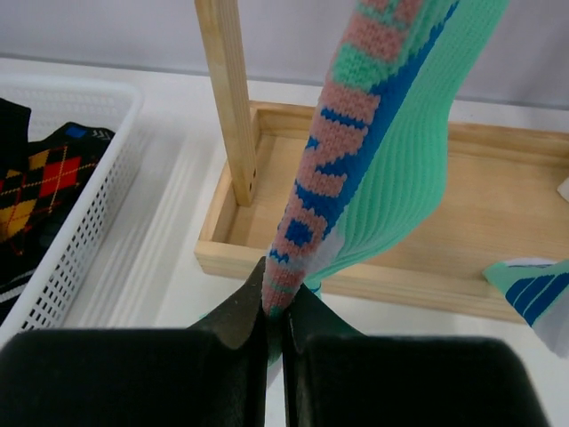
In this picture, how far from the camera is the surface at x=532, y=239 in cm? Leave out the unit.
39.8
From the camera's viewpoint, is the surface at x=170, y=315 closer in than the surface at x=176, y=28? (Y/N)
Y.
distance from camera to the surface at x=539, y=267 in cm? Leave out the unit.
26.7
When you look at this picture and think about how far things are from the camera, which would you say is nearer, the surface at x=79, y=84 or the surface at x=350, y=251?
surface at x=350, y=251
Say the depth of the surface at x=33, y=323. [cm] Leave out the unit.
30.0
